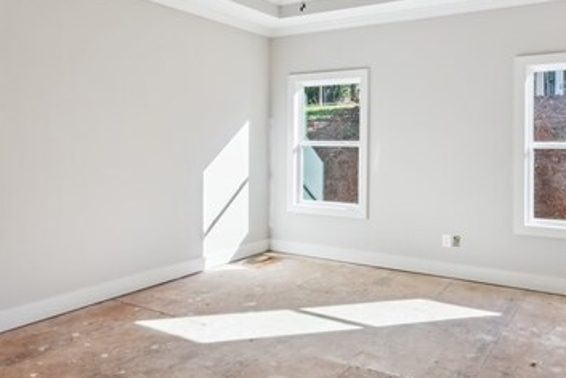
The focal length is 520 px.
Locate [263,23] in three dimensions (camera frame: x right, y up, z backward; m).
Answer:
(-0.21, 1.80, -5.50)

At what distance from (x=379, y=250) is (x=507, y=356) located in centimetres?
223

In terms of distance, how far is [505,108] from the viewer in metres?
4.51

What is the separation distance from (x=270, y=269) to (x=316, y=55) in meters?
2.35

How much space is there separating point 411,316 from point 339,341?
75 cm

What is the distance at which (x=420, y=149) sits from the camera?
198 inches

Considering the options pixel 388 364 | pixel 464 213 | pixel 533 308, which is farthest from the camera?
pixel 464 213

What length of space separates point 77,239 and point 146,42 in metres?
1.75

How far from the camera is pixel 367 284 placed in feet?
15.6

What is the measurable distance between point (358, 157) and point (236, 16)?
6.42ft

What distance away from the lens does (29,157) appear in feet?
12.3

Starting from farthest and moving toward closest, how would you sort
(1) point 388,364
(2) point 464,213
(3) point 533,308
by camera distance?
(2) point 464,213 → (3) point 533,308 → (1) point 388,364

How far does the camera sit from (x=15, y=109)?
362 cm

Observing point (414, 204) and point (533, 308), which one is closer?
point (533, 308)

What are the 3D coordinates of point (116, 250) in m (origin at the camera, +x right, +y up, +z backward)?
(-1.38, -0.50, -4.43)

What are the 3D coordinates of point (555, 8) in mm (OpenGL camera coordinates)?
(2322, 1536, -4225)

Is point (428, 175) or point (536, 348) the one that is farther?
point (428, 175)

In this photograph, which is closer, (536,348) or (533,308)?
(536,348)

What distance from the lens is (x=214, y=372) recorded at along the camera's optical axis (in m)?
3.06

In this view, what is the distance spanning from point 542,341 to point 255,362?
1871mm

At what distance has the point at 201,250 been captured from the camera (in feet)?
17.2

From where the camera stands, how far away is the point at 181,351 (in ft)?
11.0

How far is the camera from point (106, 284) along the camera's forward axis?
4.36 m
